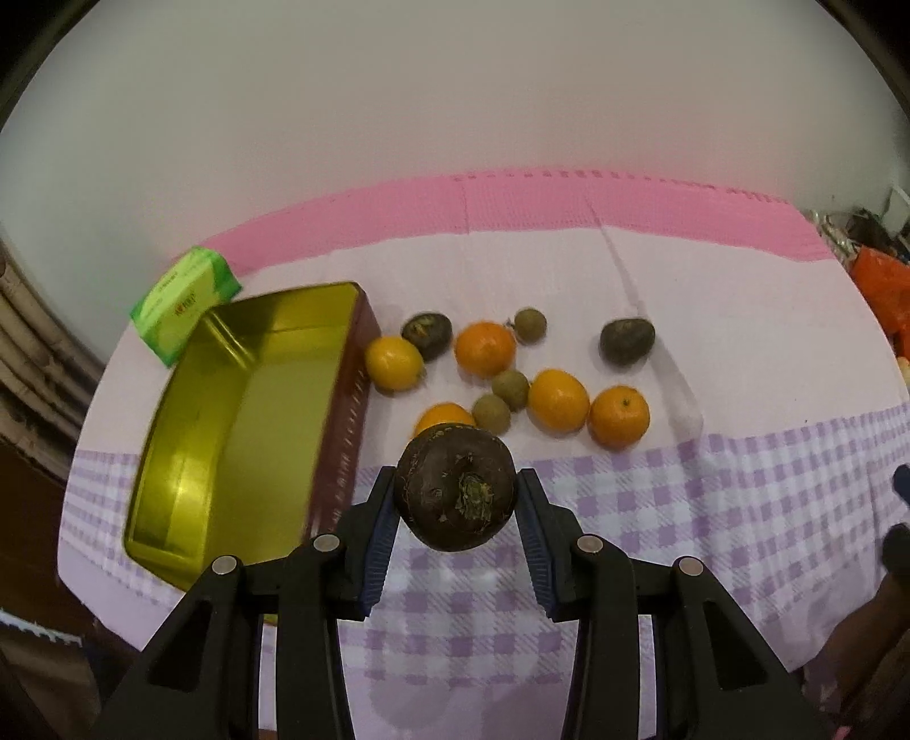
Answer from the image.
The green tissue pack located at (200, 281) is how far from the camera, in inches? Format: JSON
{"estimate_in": 11.8}
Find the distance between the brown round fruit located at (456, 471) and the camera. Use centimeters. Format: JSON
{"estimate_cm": 10.4}
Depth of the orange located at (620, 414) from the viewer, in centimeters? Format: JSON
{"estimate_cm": 19.1}
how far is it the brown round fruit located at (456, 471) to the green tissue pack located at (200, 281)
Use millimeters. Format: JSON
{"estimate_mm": 371}
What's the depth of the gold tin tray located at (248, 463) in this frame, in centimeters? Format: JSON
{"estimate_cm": 23.1}
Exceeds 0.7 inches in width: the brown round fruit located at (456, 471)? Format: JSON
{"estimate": true}
